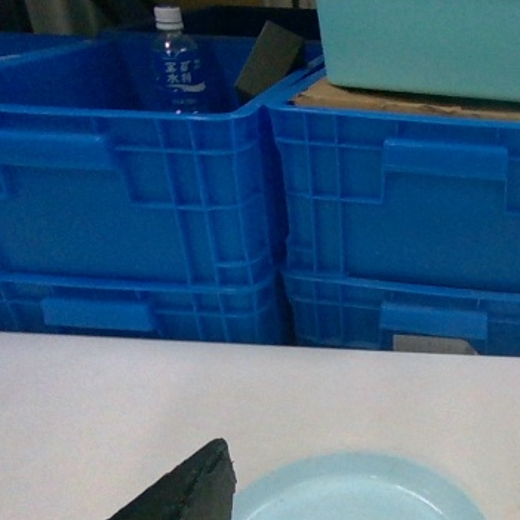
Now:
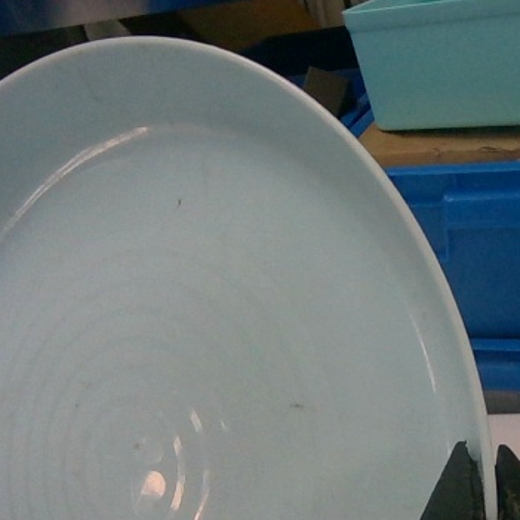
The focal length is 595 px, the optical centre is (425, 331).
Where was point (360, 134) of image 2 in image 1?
[310, 84]
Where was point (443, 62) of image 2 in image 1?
[396, 28]
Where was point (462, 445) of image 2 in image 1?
on the gripper
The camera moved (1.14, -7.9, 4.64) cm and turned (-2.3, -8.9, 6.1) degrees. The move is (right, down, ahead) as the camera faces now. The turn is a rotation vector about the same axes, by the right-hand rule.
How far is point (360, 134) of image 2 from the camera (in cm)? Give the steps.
In image 1: (310, 84)
Lens distortion: small
Without the rotation = (310, 84) rotated by (2.3, 8.9, -6.1) degrees = (376, 70)
Parallax in y = 70 - 134 = -64 px
Pixels from centre = 70 - 331 = -261 px
Depth = (focal length * move down - pixels from centre * move ahead) / parallax = (595 * (-7.9) - (-261) * 4.64) / (-64) = (-4700.5 - (-1211.04)) / (-64) = -3489.46 / (-64) = 54.5 cm
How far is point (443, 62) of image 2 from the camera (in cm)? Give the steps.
In image 1: (396, 28)
Lens distortion: small
Without the rotation = (396, 28) rotated by (2.3, 8.9, -6.1) degrees = (455, -3)
Parallax in y = -3 - 62 = -65 px
Pixels from centre = -3 - 331 = -334 px
Depth = (focal length * move down - pixels from centre * move ahead) / parallax = (595 * (-7.9) - (-334) * 4.64) / (-65) = (-4700.5 - (-1549.76)) / (-65) = -3150.74 / (-65) = 48.5 cm
